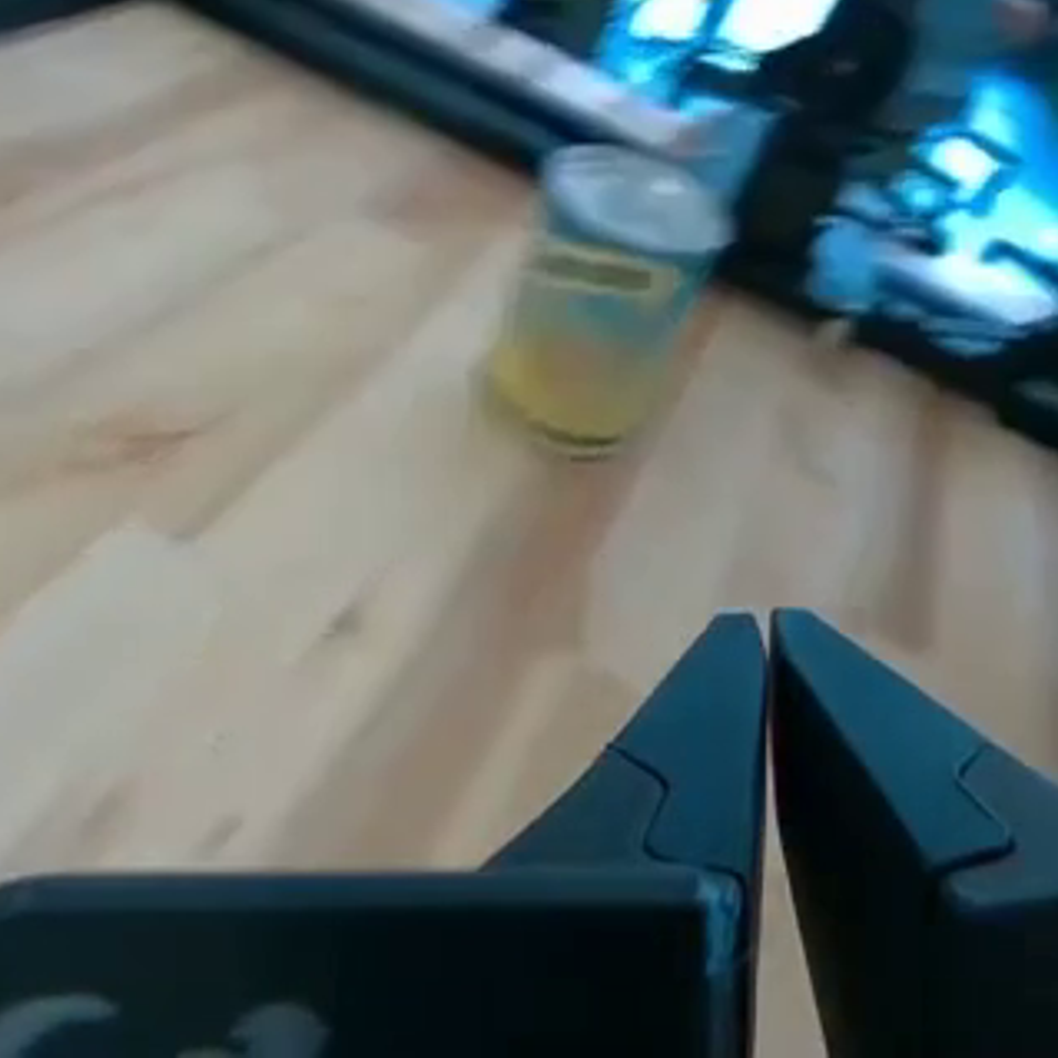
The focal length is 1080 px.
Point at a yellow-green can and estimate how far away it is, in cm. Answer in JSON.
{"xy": [635, 230], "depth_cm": 36.9}
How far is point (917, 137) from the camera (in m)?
0.548
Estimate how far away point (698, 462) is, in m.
0.448
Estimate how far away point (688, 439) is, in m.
0.459
